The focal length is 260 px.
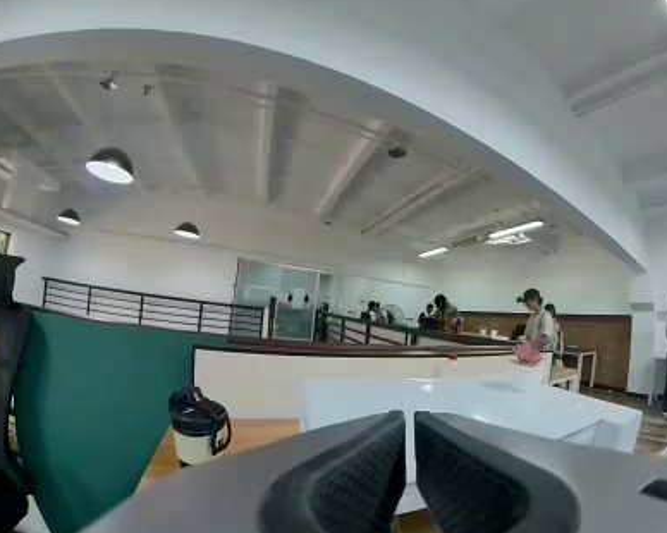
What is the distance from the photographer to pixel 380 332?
363.4 centimetres

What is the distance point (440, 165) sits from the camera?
3.639 m

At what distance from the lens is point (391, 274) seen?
5.659 metres

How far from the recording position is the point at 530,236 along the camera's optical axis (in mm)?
3965

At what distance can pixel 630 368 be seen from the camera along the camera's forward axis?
2.092 meters

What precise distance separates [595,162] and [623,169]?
1.147 metres

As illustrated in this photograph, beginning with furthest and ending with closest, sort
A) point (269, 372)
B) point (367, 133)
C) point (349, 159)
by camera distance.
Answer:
point (349, 159) → point (367, 133) → point (269, 372)

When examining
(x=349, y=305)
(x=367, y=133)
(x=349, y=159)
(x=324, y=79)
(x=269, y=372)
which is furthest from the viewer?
(x=349, y=305)

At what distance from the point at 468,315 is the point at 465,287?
67.0cm

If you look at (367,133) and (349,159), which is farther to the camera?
(349,159)

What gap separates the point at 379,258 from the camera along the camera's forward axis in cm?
573.5

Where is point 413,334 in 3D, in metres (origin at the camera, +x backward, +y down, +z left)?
(-2.710, 0.760, -0.870)

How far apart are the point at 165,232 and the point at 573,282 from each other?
27.715 ft

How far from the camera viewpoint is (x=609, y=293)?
108.95 inches

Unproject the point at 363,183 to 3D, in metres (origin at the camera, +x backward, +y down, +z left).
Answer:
(-4.755, -1.565, -0.520)

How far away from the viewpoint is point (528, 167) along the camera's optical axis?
1.332 meters

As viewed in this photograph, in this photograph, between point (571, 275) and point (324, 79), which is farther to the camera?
point (571, 275)

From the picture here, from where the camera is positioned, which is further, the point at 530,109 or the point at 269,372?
the point at 530,109

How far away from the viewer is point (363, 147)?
3.714 m

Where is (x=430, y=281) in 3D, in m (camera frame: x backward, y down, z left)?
(-5.670, 0.324, -2.224)

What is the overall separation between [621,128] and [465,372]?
3376 millimetres

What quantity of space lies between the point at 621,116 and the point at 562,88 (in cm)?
80.4

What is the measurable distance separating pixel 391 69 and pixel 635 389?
508.2 cm
